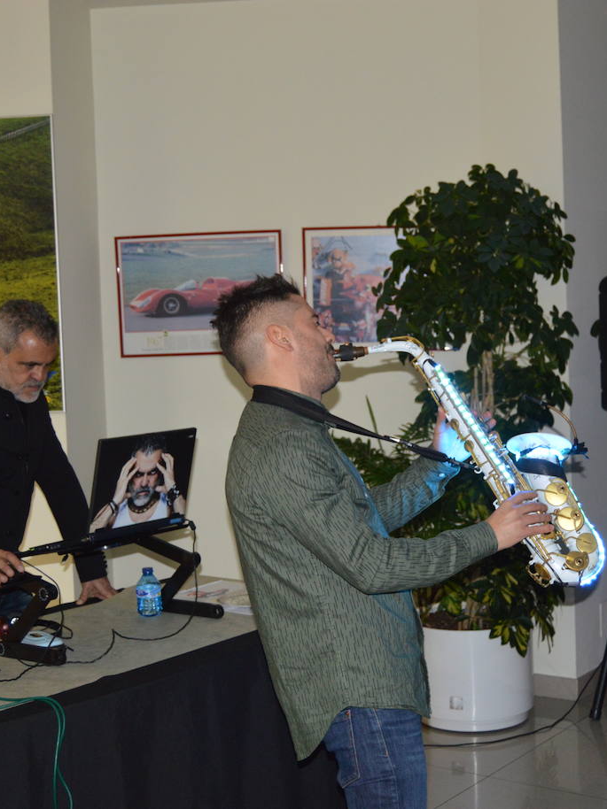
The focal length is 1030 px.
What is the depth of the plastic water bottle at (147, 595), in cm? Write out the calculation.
Opposite edges: (147, 566), (150, 617)
Actual size ≈ 15.2 cm
Size in the image = √((150 - 147)² + (617 - 566)²) = 51 px
Distance from the camera = focal length × actual size / size in the image = 1030 × 15.2 / 51 = 307.0 cm
